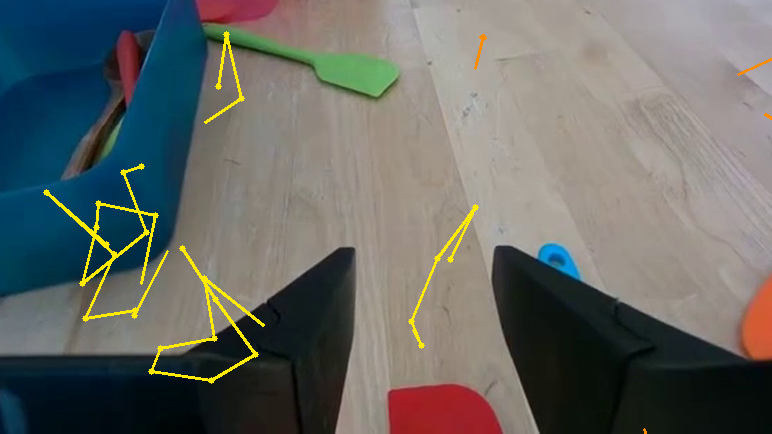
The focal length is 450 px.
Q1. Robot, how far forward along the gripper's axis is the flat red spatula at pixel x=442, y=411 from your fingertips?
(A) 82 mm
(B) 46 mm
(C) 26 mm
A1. (C) 26 mm

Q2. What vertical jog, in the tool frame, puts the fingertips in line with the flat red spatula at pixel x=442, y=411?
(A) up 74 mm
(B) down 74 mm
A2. (B) down 74 mm

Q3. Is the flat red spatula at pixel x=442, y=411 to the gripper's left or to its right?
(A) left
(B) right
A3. (B) right

